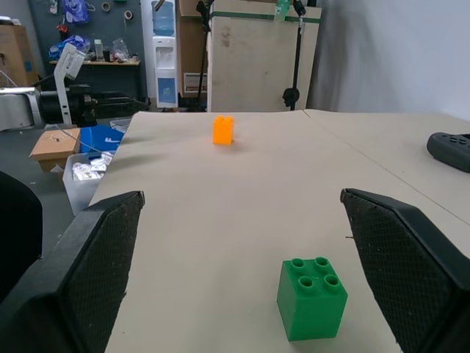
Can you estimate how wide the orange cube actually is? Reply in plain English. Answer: The orange cube is roughly 3.2 cm across.
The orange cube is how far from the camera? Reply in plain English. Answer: Seen from the camera, the orange cube lies at a depth of 48.0 cm.
